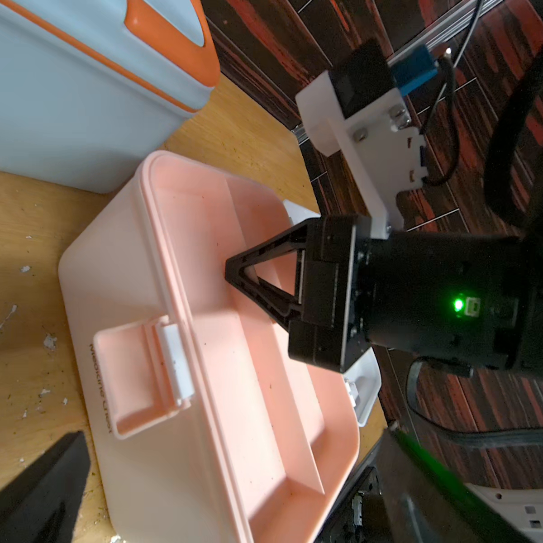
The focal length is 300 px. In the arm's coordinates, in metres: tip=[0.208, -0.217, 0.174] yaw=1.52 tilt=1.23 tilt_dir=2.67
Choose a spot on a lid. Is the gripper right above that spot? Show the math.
Lid: at (149, 40)
Where the gripper would land: (27, 466)
Error right in the image: about -0.051 m (measured in the arm's xy plane; from this camera angle, the point appears right of the landing spot)
Error up in the image: about 0.186 m
Image right, in the arm's axes = (cos(yaw), sin(yaw)) = (cos(1.52), sin(1.52)) = (0.051, 0.999)
Image up, in the arm's axes = (-sin(yaw), cos(yaw)) = (-0.999, 0.051)
Move = error right * image right + error up * image up = -0.051 * (0.051, 0.999) + 0.186 * (-0.999, 0.051) = (-0.188, -0.041) m
Target = tip + move = (0.208, -0.217) + (-0.188, -0.041) = (0.020, -0.258) m
Length of the move = sqrt((-0.188)^2 + (-0.041)^2) = 0.192 m
Lined up (within 0.02 m)? 0.192 >= 0.02, so no
